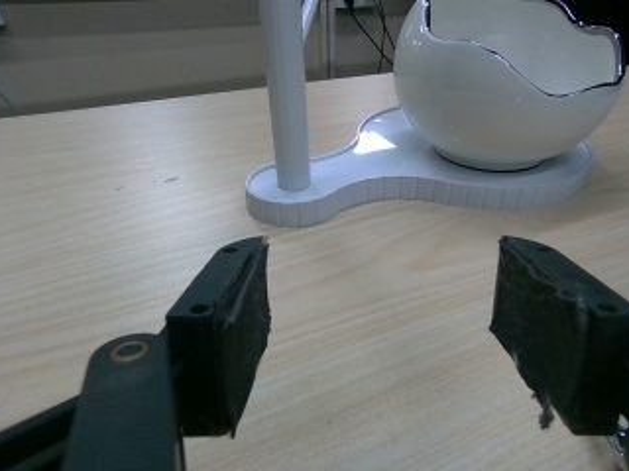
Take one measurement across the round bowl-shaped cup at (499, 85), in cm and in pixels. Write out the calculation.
Real size ≈ 12.0 cm
Edges: (396, 85), (620, 85)
Size in pixels = 620 - 396 = 224 px
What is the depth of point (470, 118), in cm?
22.8
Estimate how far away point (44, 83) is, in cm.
128.0
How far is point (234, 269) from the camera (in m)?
0.083
